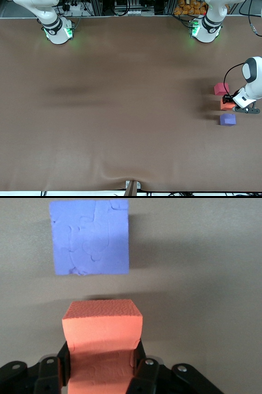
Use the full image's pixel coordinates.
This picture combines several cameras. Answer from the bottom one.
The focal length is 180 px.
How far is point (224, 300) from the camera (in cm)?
21.8
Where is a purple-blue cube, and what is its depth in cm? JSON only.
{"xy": [90, 237], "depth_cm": 14.3}
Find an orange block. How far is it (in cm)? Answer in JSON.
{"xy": [102, 325], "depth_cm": 12.9}
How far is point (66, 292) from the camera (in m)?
0.212
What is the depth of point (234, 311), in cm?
22.1
